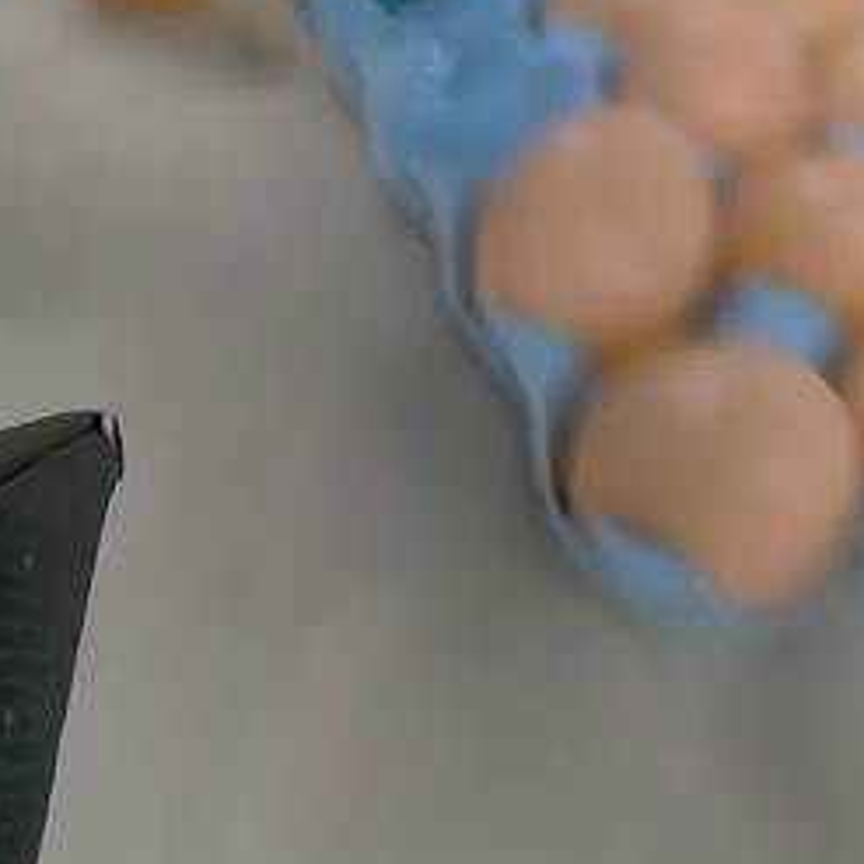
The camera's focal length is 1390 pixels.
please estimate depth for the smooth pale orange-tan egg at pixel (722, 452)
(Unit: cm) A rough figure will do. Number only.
20

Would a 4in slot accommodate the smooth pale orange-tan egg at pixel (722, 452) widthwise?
yes

